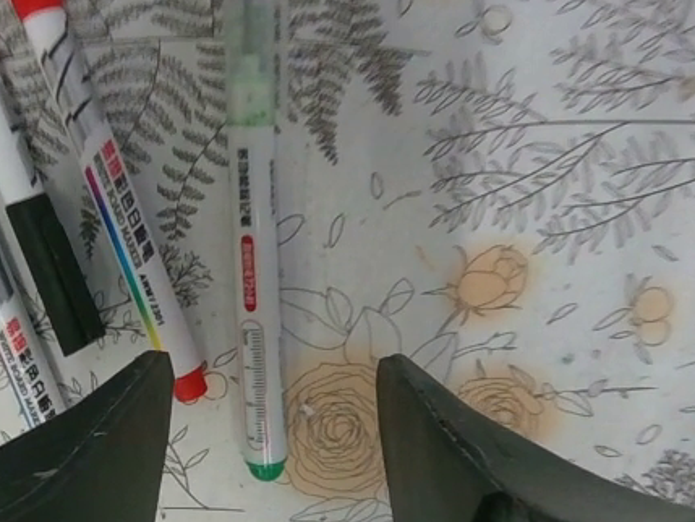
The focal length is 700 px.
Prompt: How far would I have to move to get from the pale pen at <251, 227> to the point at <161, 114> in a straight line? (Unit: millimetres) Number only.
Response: 36

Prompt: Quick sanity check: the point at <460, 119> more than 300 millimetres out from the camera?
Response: No.

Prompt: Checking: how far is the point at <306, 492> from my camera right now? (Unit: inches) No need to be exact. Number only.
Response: 8

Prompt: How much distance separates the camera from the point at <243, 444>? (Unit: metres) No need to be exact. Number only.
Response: 0.18

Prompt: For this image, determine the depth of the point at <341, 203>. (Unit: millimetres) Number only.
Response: 181

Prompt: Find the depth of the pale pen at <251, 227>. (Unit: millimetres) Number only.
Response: 172

